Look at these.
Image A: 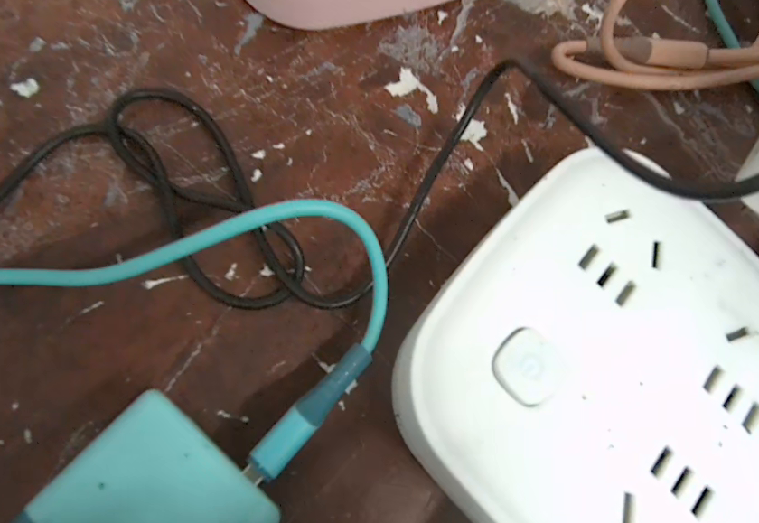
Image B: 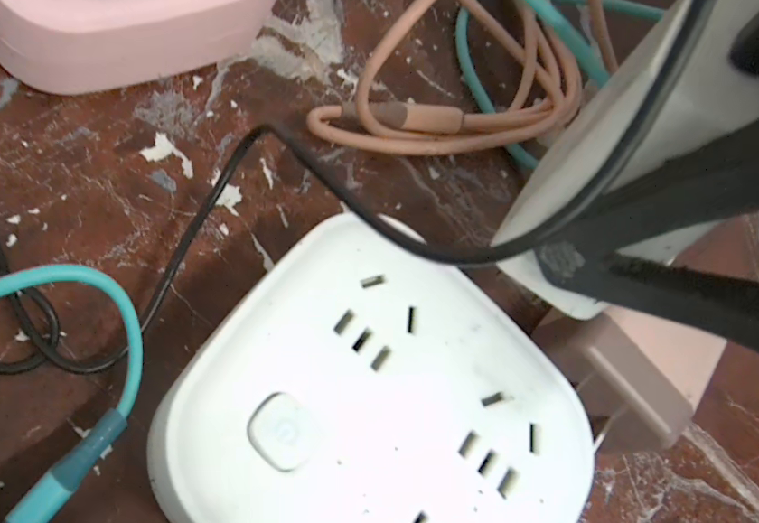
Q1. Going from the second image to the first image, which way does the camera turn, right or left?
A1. left

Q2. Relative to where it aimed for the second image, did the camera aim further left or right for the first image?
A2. left

